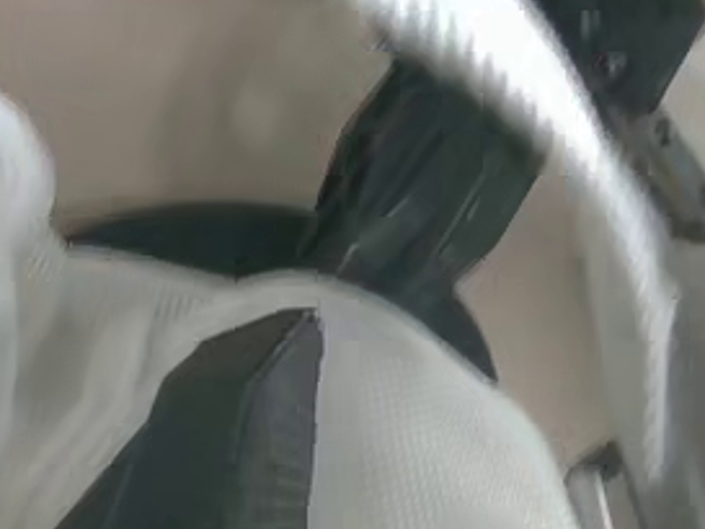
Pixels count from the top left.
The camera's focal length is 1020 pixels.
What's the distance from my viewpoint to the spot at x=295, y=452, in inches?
3.7 in
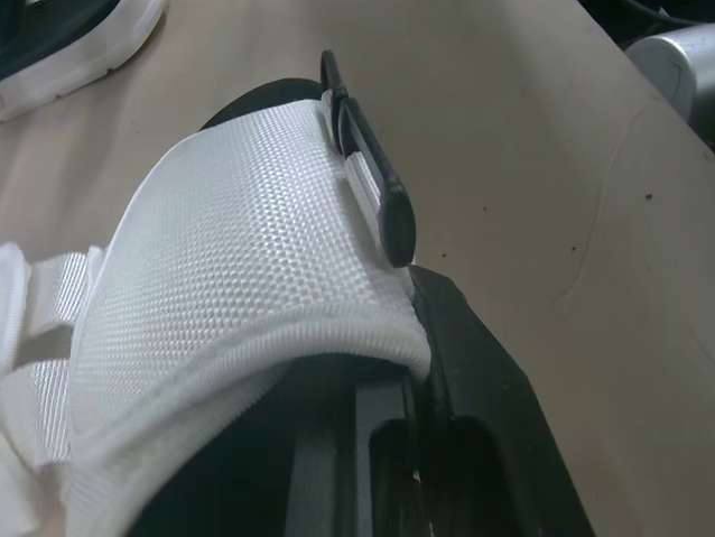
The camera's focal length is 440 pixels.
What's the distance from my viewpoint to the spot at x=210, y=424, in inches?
2.6 in
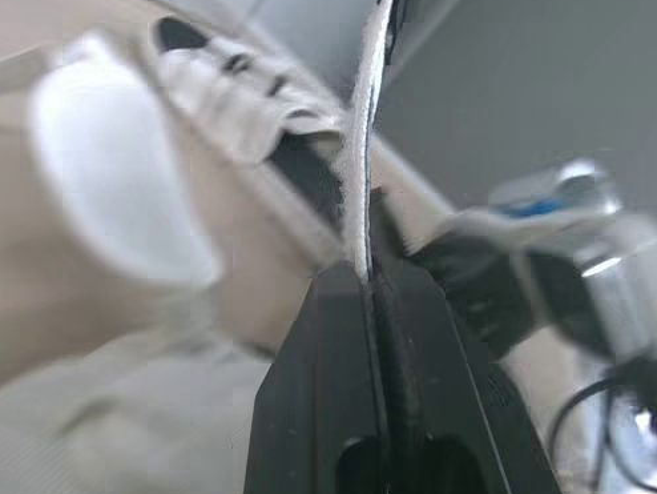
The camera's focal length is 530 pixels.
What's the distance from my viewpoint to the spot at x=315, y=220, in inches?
12.4 in
